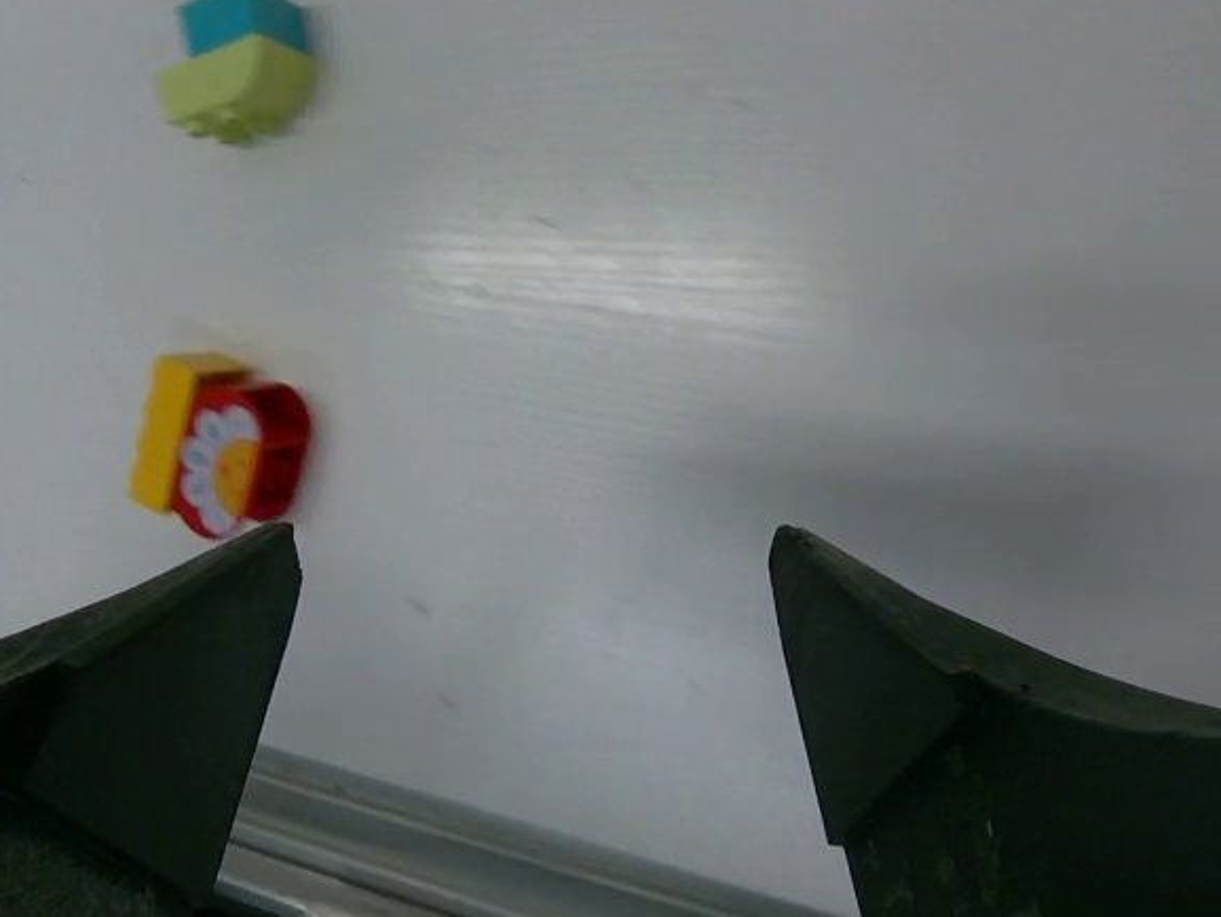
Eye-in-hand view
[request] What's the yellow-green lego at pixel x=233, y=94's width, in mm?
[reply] 34 millimeters
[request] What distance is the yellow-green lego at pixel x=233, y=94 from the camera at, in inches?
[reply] 11.8 inches
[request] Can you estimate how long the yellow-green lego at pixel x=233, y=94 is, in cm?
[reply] 5.9 centimeters
